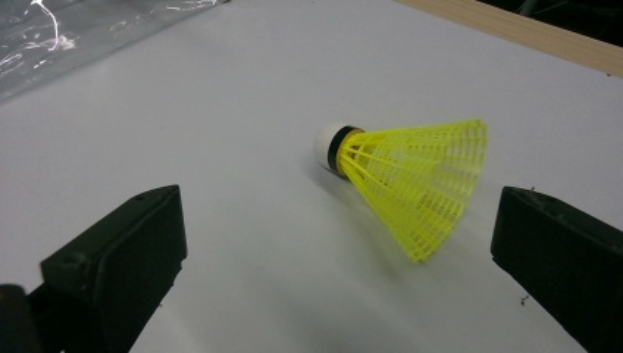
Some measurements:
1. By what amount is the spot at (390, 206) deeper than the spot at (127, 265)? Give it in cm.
8.6
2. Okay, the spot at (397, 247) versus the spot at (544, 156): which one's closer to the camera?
spot at (397, 247)
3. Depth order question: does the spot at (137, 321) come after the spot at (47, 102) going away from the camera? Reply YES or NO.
NO
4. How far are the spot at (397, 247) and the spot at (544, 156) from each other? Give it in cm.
11.0
